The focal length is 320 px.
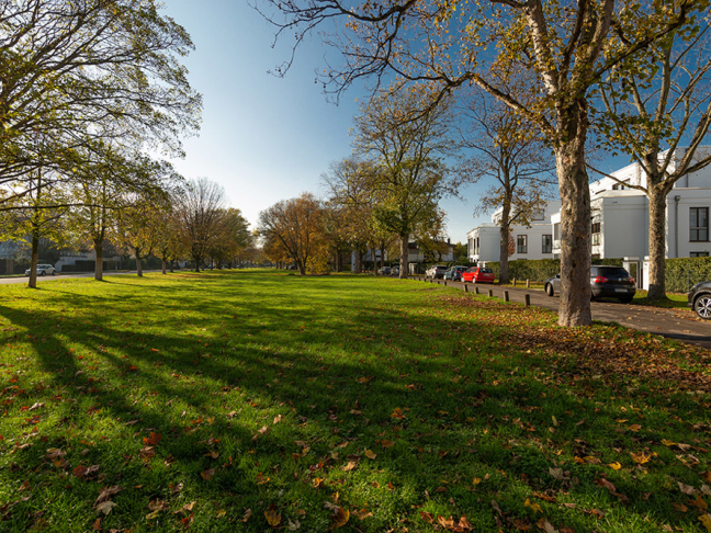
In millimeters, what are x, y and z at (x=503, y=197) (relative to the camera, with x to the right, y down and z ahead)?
(12309, -5733, 27018)

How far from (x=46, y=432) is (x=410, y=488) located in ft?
12.7

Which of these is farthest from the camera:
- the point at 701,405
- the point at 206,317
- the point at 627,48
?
the point at 206,317

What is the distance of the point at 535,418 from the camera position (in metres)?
4.07

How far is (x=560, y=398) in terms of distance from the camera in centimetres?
458

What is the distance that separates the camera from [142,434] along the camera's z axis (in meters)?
3.45

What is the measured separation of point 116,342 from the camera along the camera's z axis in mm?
6972

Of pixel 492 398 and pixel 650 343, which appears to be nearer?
pixel 492 398

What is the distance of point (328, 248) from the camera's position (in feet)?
162

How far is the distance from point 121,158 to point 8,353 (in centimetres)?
963

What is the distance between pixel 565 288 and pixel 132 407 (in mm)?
9318

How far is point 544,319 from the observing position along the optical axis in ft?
31.0

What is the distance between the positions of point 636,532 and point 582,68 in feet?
26.2

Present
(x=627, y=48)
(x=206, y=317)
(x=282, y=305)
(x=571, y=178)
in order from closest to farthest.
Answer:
(x=627, y=48) → (x=571, y=178) → (x=206, y=317) → (x=282, y=305)

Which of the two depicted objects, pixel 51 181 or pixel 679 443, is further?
pixel 51 181

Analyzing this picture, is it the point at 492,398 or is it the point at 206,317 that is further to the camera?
the point at 206,317

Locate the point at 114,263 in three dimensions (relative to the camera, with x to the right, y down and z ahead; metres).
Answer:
(-52.59, -0.57, 68.40)

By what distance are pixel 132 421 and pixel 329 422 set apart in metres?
2.30

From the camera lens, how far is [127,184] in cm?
1288

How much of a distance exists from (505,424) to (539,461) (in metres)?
0.71

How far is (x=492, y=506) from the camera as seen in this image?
8.53 feet

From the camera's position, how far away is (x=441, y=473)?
3008 millimetres

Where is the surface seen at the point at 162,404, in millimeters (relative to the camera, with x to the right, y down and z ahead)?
(-2535, 1809, 4135)
